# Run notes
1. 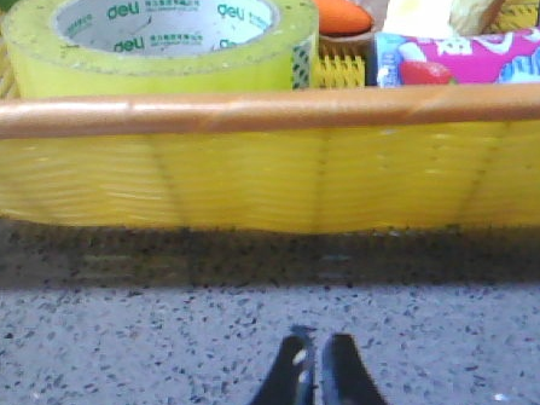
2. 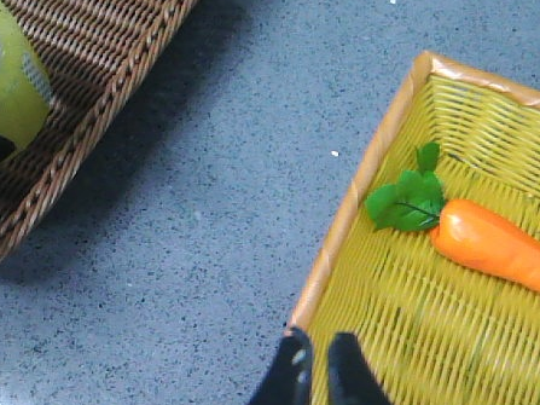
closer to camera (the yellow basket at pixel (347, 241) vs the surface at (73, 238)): the yellow basket at pixel (347, 241)
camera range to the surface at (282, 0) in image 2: 50.0 cm
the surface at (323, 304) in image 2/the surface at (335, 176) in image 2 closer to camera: the surface at (323, 304) in image 2
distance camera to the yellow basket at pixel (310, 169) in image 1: 15.9 cm
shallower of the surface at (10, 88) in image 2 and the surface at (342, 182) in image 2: the surface at (10, 88) in image 2
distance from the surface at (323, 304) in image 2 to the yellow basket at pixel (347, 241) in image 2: 4.0 cm
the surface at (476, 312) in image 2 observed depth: 38.0 cm
